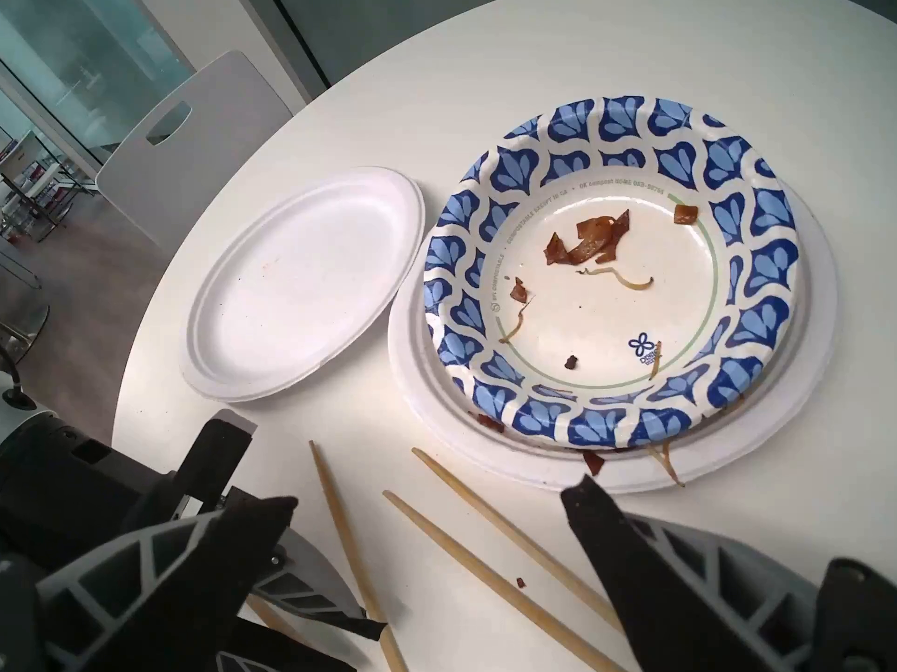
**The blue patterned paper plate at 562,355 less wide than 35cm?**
Yes

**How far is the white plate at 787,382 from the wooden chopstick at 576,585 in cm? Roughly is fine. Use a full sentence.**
The distance separating the white plate at 787,382 and the wooden chopstick at 576,585 is roughly 13cm.

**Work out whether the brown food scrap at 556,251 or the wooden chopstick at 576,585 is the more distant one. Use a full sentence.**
Of the brown food scrap at 556,251 and the wooden chopstick at 576,585, the one with the larger depth is the brown food scrap.

